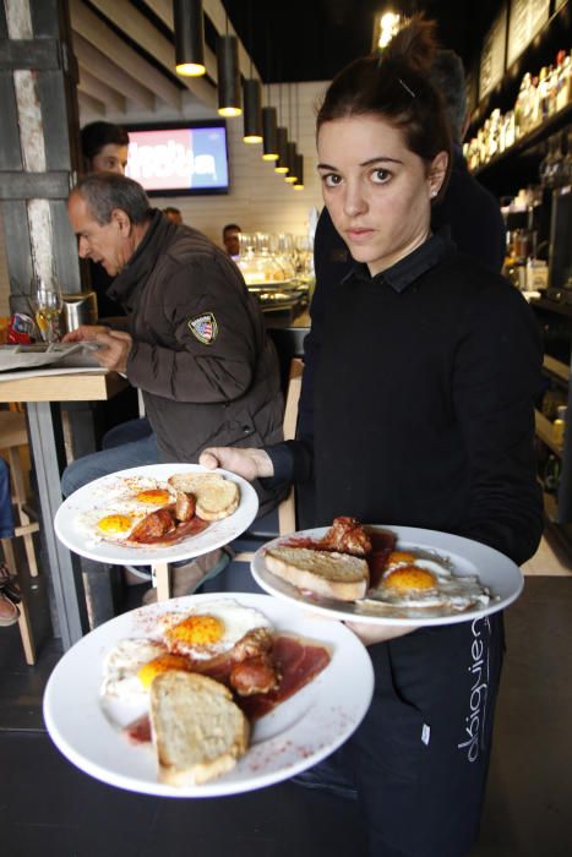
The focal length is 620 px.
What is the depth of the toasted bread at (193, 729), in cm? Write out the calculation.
Edges: (188, 672), (188, 787)
Actual span ≈ 13.8 cm
Apparent span = 787 − 672 = 115 px
Distance = focal length × actual span / apparent span = 620 × 13.8 / 115 = 74.4 cm
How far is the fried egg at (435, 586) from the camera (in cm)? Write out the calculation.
Edges: (369, 588), (491, 597)
Actual span ≈ 18.5 cm
Apparent span = √((491 − 369)² + (597 − 588)²) = 122 px
Distance = focal length × actual span / apparent span = 620 × 18.5 / 122 = 94.0 cm
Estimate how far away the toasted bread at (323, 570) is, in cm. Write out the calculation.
Edges: (265, 565), (369, 581)
Actual span ≈ 16.4 cm
Apparent span = √((369 − 265)² + (581 − 565)²) = 105 px
Distance = focal length × actual span / apparent span = 620 × 16.4 / 105 = 96.8 cm
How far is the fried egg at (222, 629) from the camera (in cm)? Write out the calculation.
Edges: (164, 645), (258, 610)
Actual span ≈ 15.2 cm
Apparent span = √((258 − 164)² + (645 − 610)²) = 100 px
Distance = focal length × actual span / apparent span = 620 × 15.2 / 100 = 94.2 cm
